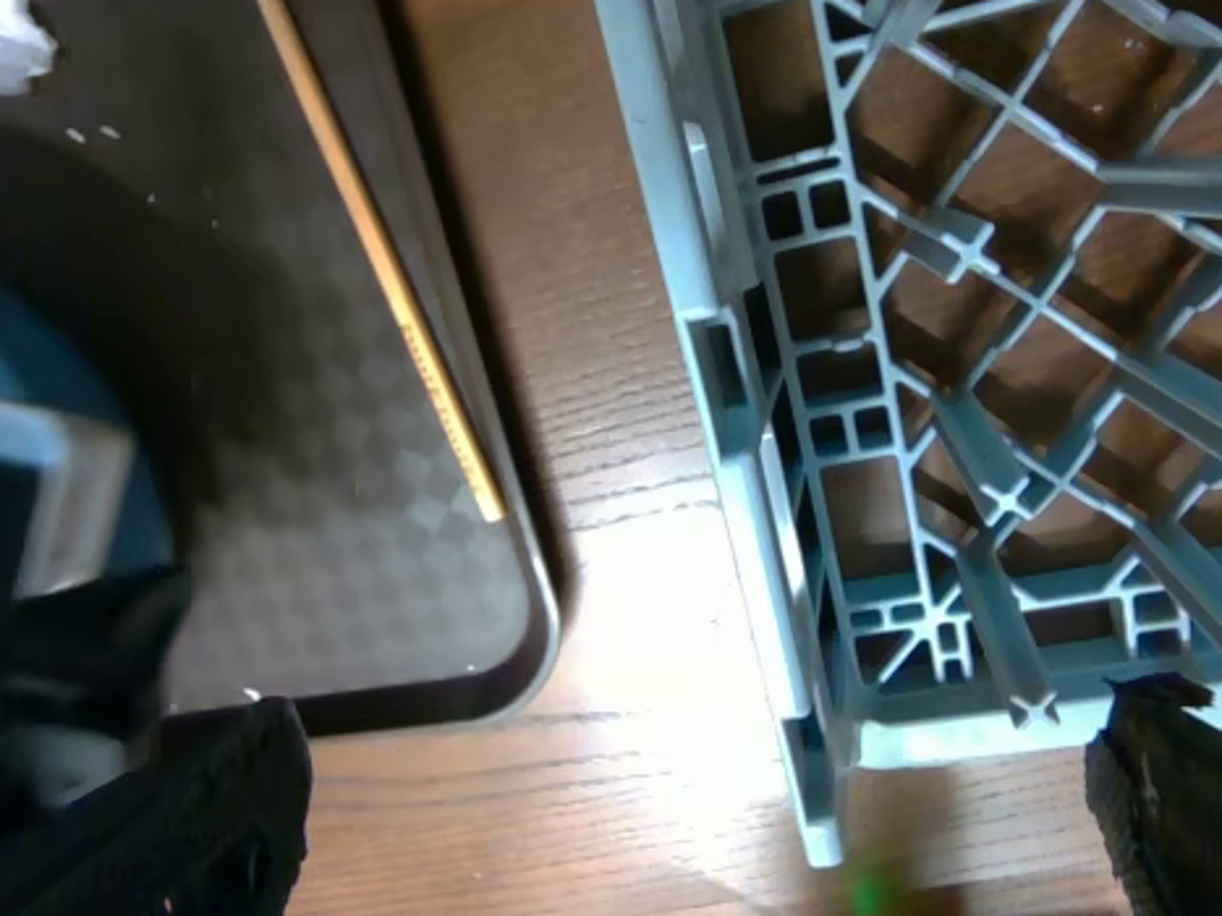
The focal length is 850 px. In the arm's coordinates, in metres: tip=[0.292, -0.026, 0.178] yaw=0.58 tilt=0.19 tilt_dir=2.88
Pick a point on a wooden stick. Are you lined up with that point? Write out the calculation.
Wooden stick: pixel (302, 71)
Spot straight below the gripper: (740, 503)
Gap right in the picture ≈ -0.144 m
Gap up in the picture ≈ 0.100 m
Picture right, in the arm's axes = (cos(yaw), sin(yaw)) = (cos(0.58), sin(0.58)) = (0.836, 0.548)
Picture up, in the arm's axes = (-sin(yaw), cos(yaw)) = (-0.548, 0.836)
Move = gap right * picture right + gap up * picture up = -0.144 * (0.836, 0.548) + 0.100 * (-0.548, 0.836) = (-0.175, 0.005) m
Target = tip + move = (0.292, -0.026) + (-0.175, 0.005) = (0.117, -0.021) m
Distance to move = sqrt((-0.175)^2 + 0.005^2) = 0.175 m
Lined up (within 0.02 m)? 0.175 >= 0.02, so no
